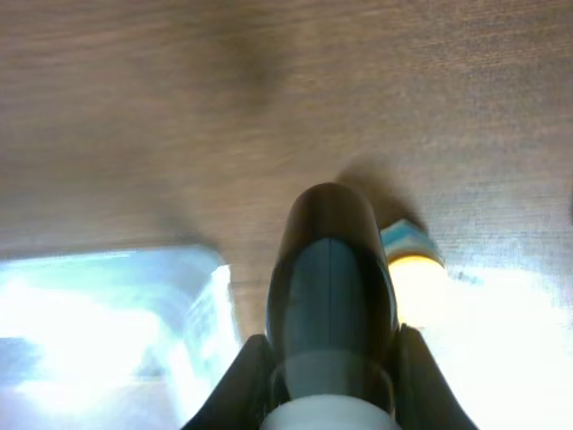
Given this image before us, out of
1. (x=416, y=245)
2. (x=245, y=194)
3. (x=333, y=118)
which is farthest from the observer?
(x=245, y=194)

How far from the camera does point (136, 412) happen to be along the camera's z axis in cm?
33.2

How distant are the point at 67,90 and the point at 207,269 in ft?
0.466

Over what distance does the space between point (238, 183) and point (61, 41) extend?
13.5cm

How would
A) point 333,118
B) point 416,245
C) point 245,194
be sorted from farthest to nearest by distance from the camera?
1. point 245,194
2. point 333,118
3. point 416,245

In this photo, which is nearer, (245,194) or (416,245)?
(416,245)

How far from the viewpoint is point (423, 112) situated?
0.723ft

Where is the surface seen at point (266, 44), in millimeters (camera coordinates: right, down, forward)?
(-11, -97, 221)

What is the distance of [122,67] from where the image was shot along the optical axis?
238 mm

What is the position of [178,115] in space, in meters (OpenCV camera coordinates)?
(-0.066, -0.062, 0.242)

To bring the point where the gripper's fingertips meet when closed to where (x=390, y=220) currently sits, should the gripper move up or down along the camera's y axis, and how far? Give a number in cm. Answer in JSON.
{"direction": "up", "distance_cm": 3.1}

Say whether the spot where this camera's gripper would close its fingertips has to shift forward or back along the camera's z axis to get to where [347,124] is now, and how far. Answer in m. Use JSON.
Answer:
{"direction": "forward", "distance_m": 0.134}

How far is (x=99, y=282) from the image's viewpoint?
0.293m

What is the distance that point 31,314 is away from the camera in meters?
0.312

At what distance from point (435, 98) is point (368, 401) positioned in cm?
19.5

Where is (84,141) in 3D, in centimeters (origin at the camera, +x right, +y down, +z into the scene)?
(-13.1, -4.8, 25.8)

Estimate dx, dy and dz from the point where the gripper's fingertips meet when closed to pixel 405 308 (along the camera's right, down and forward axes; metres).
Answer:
(0.059, 0.016, 0.112)

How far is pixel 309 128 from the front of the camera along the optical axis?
0.765 feet

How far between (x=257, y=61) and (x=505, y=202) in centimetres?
17.2

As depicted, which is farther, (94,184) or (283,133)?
(94,184)

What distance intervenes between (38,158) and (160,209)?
88 millimetres

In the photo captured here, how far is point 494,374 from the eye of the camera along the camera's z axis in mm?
270

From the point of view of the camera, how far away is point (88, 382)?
0.328 metres

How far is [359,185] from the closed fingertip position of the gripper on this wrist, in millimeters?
159

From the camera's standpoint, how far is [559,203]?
0.225 m

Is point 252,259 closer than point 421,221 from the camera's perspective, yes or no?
No

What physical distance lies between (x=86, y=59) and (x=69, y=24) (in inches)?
0.81
